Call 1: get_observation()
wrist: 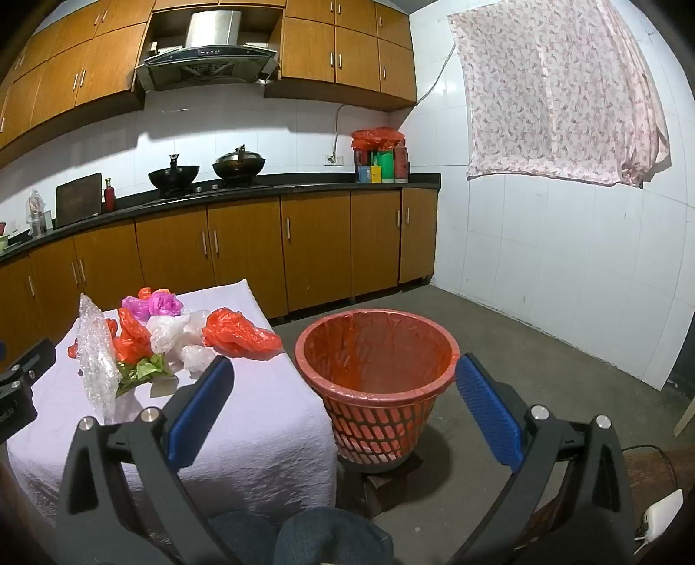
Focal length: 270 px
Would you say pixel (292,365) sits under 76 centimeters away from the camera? yes
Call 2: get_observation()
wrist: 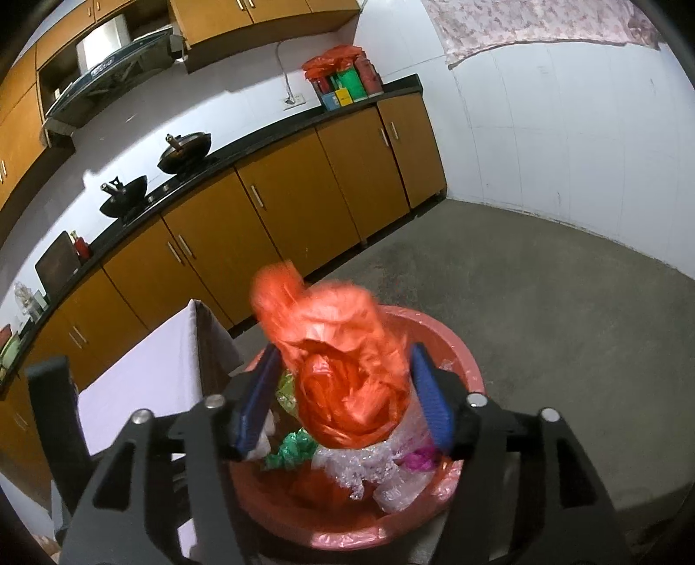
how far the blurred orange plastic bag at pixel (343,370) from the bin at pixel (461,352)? 16.0 centimeters
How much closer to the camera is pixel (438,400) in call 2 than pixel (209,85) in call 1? 117.9 centimeters
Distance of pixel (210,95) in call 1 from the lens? 129.8 centimeters
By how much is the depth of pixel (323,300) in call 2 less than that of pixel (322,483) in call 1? 16.3 centimeters
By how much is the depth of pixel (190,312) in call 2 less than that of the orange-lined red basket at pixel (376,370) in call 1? 10.1 centimeters
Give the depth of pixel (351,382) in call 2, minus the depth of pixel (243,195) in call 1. -105.4 centimeters
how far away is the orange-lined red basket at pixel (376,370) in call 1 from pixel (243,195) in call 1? 102.0 centimeters
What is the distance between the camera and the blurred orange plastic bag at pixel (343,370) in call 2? 11.3 centimeters
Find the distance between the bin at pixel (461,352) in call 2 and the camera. 22.7 centimeters
